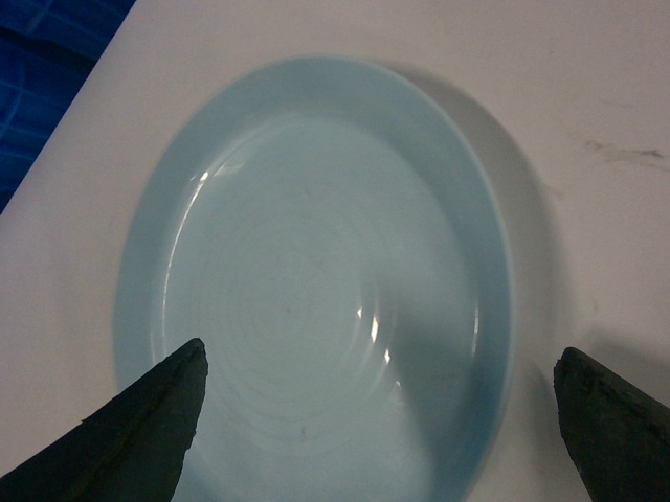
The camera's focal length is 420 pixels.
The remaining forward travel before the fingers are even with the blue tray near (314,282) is 2.4 in.
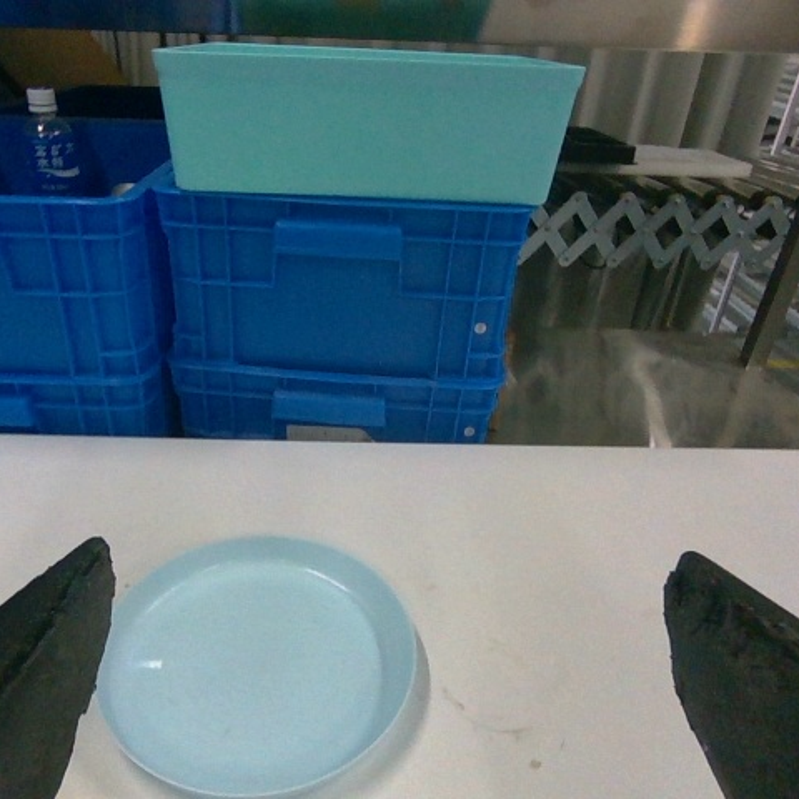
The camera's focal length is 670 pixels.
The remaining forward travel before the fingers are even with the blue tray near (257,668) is 7.3 in.
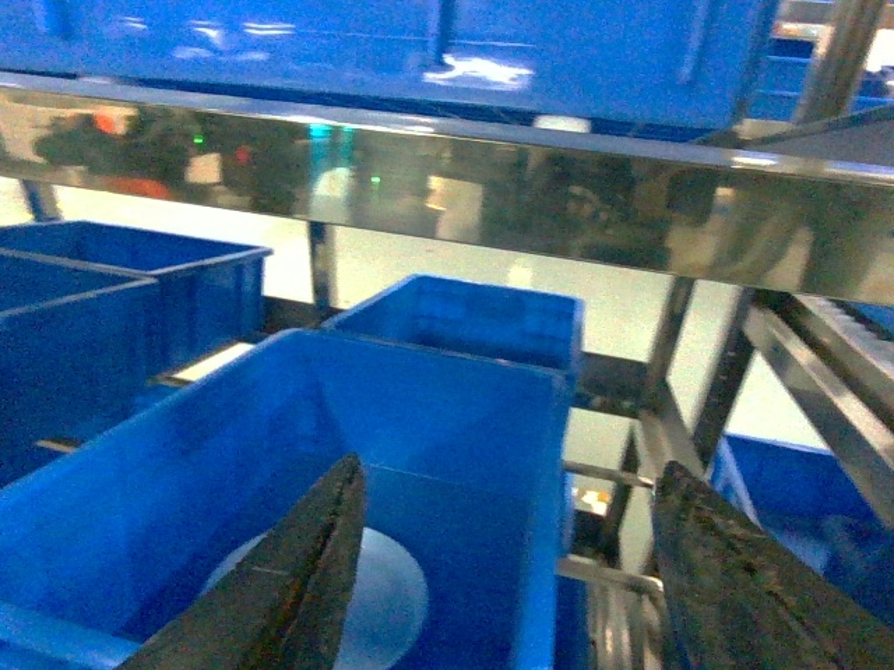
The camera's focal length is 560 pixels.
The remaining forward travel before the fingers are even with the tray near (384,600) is 9.3 in.
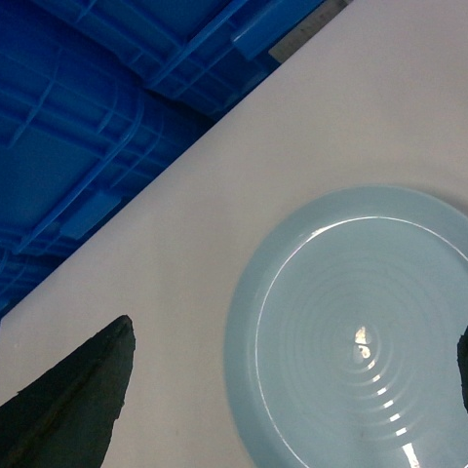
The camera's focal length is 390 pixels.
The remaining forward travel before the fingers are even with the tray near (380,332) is 3.7 in.
